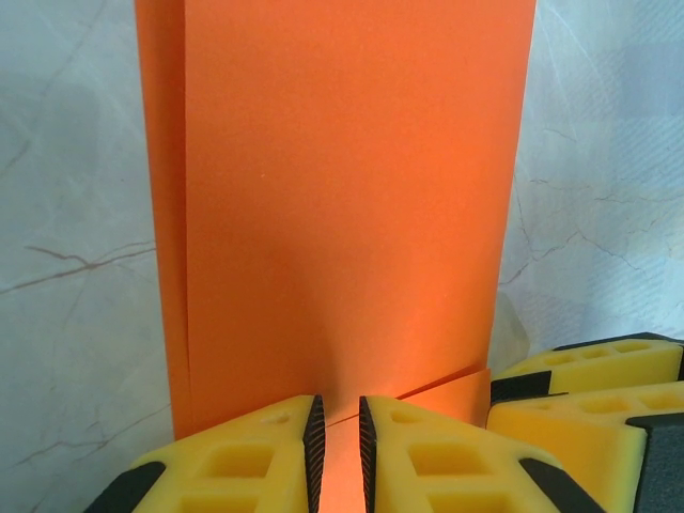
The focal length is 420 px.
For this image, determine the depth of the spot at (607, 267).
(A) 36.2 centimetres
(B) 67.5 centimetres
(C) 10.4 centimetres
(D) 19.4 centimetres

D

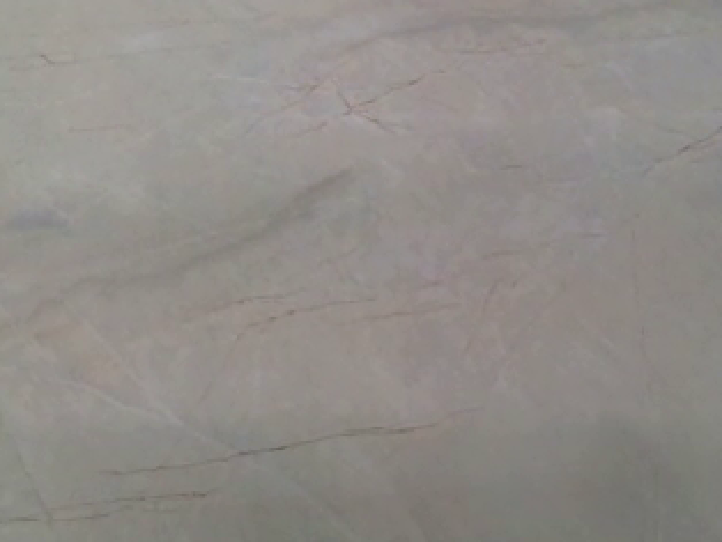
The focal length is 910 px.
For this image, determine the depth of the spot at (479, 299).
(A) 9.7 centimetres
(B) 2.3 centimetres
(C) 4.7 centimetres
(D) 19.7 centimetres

D

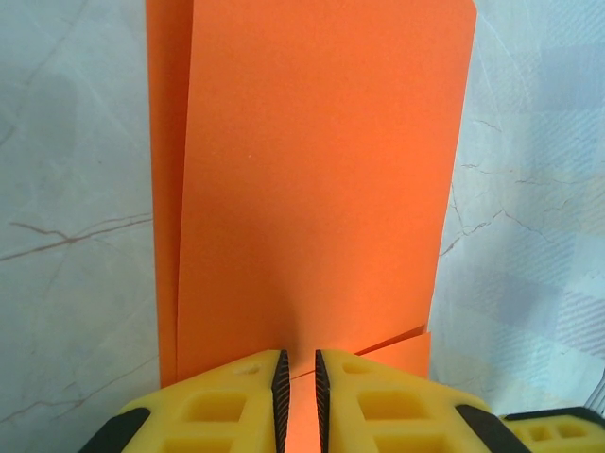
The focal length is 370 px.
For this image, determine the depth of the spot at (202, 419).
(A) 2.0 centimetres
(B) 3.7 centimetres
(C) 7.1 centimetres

C

